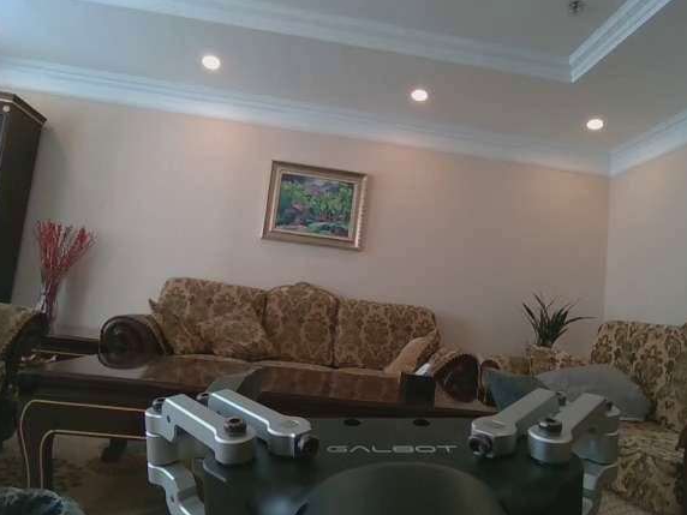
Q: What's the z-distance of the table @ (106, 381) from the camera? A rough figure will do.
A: 1.5 m
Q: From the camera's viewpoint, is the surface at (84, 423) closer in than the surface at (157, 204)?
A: yes
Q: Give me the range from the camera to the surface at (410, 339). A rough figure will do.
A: 3.4 m
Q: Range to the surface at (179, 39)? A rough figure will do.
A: 3.2 m
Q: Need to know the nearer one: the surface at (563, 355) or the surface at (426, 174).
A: the surface at (563, 355)
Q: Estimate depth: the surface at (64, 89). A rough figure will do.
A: 3.7 m
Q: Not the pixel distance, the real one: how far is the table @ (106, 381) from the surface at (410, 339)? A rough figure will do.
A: 2.3 m
